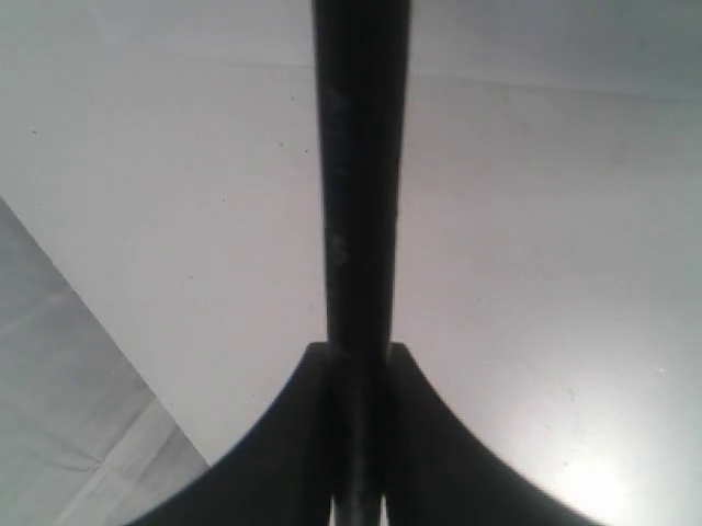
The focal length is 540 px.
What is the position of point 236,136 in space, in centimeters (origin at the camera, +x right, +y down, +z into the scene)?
(-3.5, -3.1, 16.6)

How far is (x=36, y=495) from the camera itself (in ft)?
1.474

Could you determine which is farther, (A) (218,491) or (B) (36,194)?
(B) (36,194)

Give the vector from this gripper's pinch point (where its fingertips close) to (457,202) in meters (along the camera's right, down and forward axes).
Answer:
(0.026, -0.041, 0.018)

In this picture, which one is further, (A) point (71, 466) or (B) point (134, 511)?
(B) point (134, 511)

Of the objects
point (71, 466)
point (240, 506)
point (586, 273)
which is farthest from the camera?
point (71, 466)

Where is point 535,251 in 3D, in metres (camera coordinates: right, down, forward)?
(0.046, 0.003, 0.135)

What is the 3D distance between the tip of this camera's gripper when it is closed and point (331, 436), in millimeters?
41

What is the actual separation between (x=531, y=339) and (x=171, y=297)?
7.47 inches

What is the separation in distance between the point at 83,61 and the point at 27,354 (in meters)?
0.318

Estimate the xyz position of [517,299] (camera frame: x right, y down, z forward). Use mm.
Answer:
(46, 17, 150)

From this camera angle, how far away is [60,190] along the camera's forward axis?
25.9 centimetres

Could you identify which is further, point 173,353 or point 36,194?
point 173,353

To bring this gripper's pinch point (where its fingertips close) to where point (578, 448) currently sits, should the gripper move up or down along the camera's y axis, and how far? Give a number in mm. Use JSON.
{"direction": "down", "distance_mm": 39}

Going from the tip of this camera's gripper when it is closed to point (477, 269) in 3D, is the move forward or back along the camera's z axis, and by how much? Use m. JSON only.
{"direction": "forward", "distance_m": 0.031}

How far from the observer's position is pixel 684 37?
89 mm

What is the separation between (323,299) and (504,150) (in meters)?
0.104

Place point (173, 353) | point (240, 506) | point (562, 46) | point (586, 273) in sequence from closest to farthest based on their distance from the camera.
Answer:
point (240, 506) → point (562, 46) → point (586, 273) → point (173, 353)

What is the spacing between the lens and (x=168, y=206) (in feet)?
0.712

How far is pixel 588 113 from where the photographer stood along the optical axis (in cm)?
10.5

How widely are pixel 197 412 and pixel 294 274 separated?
0.840 ft

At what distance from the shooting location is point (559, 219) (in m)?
0.125

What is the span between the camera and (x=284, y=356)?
258 millimetres

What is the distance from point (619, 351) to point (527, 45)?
8.6 centimetres

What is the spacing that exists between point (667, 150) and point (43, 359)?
0.455 meters

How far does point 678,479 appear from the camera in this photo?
0.166 metres

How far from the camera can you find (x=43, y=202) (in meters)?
0.282
